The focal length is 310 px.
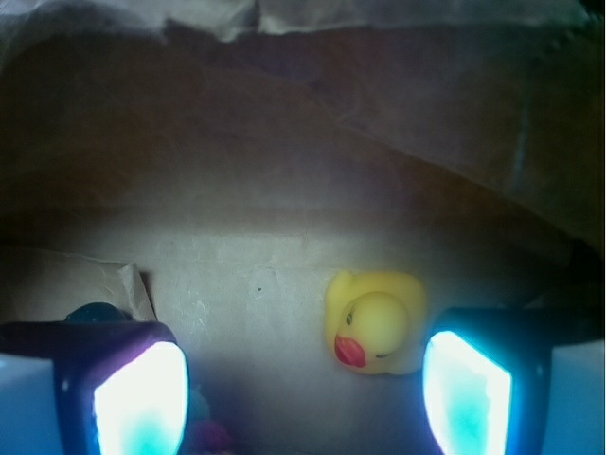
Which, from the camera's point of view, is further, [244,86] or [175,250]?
[175,250]

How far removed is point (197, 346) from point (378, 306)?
0.065 metres

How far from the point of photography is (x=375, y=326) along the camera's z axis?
3.15 inches

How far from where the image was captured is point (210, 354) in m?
0.108

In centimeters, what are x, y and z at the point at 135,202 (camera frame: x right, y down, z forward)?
(-6.0, -1.2, 12.1)

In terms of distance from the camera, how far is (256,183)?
11.1cm

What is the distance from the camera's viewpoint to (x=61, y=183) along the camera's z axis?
114 mm

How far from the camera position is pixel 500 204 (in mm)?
100

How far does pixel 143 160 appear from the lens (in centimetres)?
10.8

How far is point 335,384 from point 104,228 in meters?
0.106

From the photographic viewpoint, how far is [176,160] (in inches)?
4.25

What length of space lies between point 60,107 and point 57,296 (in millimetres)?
77

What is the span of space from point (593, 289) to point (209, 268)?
0.132 m

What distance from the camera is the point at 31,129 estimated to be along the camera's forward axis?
0.086 meters

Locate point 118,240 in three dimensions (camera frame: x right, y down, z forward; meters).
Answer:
(-0.068, 0.003, 0.123)

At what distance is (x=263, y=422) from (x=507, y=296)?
9.2cm

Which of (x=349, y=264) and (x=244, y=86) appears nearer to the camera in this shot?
(x=244, y=86)

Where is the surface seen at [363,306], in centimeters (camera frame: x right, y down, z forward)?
(2.0, 2.0, 8.3)

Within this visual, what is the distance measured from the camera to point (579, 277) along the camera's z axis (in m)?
0.095
